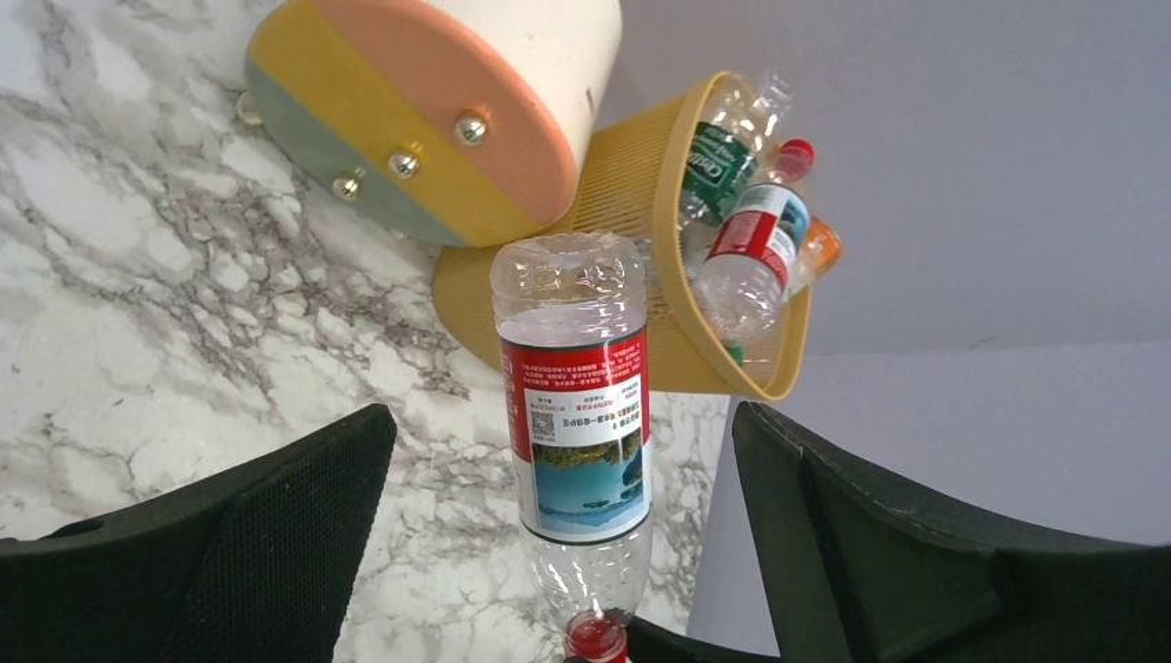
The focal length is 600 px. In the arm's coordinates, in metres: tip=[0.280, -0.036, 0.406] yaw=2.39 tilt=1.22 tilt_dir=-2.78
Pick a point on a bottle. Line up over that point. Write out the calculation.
Bottle: at (566, 276)
Spot straight below the gripper: (118, 414)
Offset right in the image ≈ 0.058 m
Offset up in the image ≈ 0.053 m
Image right, in the arm's axes = (cos(yaw), sin(yaw)) = (cos(2.39), sin(2.39)) = (-0.731, 0.683)
Image up, in the arm's axes = (-sin(yaw), cos(yaw)) = (-0.683, -0.731)
Move = offset right × image right + offset up × image up = 0.058 × (-0.731, 0.683) + 0.053 × (-0.683, -0.731) = (-0.079, 0.001) m
New position = tip + move = (0.280, -0.036) + (-0.079, 0.001) = (0.201, -0.035) m
Length of the move = √((-0.079)² + 0.001²) = 0.079 m
Lined up before the move (within 0.02 m)? 0.079 ≥ 0.02, so no
